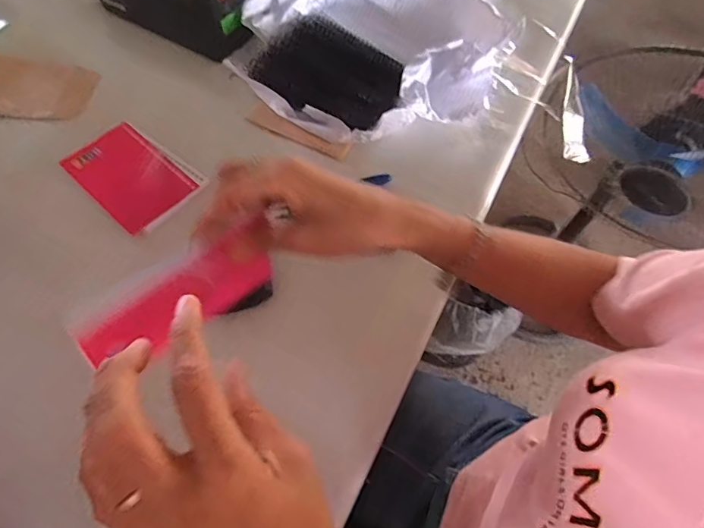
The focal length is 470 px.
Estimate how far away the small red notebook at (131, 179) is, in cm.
49.9
